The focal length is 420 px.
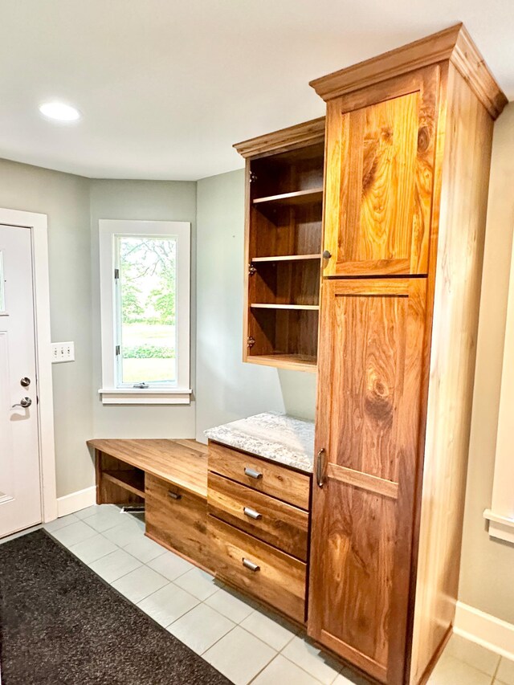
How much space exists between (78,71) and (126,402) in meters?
2.19

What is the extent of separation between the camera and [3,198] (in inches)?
103

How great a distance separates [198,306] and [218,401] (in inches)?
27.7

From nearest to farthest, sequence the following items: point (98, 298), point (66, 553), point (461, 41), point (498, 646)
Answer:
1. point (461, 41)
2. point (498, 646)
3. point (66, 553)
4. point (98, 298)

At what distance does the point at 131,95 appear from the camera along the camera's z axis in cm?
174

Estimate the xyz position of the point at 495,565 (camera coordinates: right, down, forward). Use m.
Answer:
(1.08, 1.02, 1.90)

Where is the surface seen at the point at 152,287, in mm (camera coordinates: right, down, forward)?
(-777, -405, 3094)

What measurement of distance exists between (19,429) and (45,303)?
85 centimetres

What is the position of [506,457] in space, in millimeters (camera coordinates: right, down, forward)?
(1091, 502, 1824)

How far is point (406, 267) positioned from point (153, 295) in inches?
83.0

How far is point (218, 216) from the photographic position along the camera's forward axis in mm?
2859

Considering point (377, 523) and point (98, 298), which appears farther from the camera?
point (98, 298)

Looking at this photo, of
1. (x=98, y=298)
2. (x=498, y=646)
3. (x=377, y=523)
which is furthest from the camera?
(x=98, y=298)

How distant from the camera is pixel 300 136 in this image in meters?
1.96

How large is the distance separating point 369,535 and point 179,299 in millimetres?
2062

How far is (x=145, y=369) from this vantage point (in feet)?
10.4

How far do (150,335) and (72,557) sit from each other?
1522 mm

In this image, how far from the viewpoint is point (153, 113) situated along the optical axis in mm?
1908

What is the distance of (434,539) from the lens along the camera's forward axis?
165cm

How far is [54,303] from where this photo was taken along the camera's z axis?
2.89 m

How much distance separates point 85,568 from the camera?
2.42m

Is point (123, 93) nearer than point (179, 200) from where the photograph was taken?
Yes
